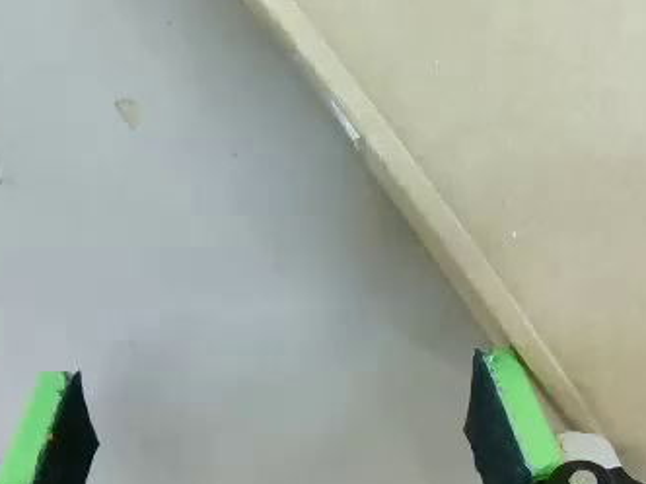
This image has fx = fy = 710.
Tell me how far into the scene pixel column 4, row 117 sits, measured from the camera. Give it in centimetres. 24.9 centimetres.
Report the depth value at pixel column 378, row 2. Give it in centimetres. 13.2 centimetres.
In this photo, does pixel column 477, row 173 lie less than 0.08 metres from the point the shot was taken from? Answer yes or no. No.
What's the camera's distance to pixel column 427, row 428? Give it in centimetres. 24.0 centimetres.
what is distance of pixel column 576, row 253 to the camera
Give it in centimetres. 12.9 centimetres.
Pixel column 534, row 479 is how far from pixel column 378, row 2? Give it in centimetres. 9.2 centimetres.
